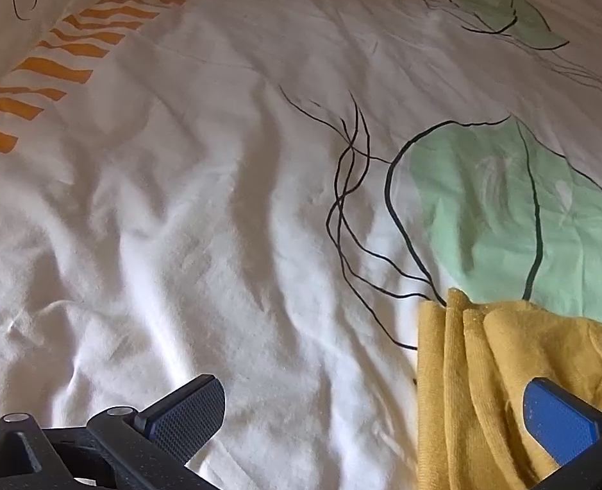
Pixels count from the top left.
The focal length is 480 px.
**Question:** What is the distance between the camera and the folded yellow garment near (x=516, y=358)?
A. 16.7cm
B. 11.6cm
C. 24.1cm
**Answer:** C

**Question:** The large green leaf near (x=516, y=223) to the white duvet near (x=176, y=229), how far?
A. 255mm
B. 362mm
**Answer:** A

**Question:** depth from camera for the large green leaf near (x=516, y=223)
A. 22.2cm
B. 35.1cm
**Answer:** B

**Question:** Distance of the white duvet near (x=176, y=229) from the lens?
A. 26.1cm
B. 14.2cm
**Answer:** A

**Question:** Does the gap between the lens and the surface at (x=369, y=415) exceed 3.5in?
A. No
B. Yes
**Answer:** B

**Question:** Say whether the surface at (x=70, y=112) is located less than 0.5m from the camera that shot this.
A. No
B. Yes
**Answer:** B

